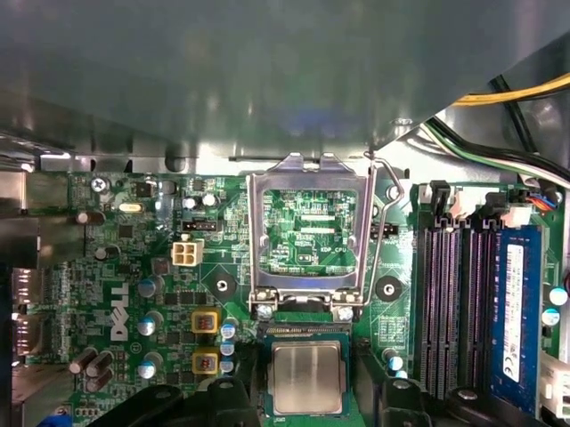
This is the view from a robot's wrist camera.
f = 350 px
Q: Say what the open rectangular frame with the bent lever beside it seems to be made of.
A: Silvery metal
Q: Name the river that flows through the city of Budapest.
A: The Danube
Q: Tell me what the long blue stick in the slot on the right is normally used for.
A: It is a memory module, used to hold data a computer is working on.
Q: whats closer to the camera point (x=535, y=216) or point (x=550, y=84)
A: point (x=550, y=84)
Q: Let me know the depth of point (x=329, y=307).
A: around 155 millimeters
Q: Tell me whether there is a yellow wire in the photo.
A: Yes, a yellow wire runs along the upper right.
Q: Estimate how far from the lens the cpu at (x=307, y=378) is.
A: around 151 millimeters
